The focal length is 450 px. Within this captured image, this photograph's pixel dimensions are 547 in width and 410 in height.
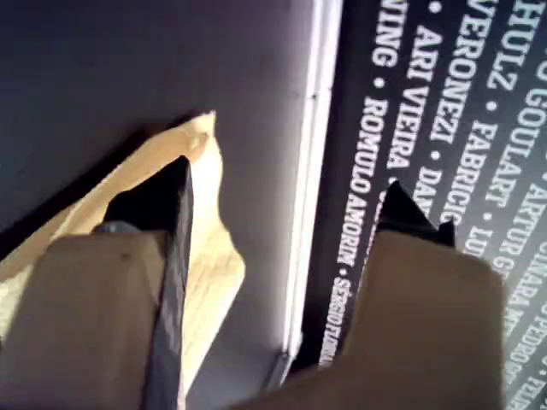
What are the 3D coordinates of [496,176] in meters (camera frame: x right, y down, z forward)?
(0.302, -0.044, 0.564)

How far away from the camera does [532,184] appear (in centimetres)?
55.1

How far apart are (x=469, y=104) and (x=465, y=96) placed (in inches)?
0.47

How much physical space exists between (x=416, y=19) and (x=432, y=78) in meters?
0.070

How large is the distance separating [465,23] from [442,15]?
0.025 meters

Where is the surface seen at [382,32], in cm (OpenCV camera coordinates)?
(14.3, -20.2, 50.8)

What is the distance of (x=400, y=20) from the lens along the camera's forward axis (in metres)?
0.493

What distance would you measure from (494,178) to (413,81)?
0.539 feet

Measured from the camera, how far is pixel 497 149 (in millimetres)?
543

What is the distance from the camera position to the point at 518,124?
51.4 cm

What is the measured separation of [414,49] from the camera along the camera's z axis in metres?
0.507

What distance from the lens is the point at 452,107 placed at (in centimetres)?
53.2

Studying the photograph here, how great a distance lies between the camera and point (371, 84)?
55.1 cm

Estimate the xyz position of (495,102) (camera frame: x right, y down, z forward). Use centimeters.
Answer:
(27.2, -12.4, 50.9)

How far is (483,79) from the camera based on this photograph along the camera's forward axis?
49.9 centimetres

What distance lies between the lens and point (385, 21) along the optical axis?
0.498 m

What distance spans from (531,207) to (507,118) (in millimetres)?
132

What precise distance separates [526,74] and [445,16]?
0.108 meters
